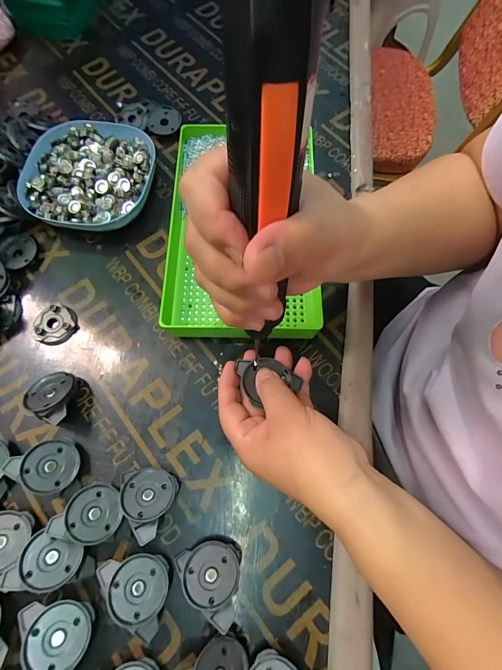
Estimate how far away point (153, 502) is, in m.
0.26
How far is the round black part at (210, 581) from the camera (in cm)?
25.2
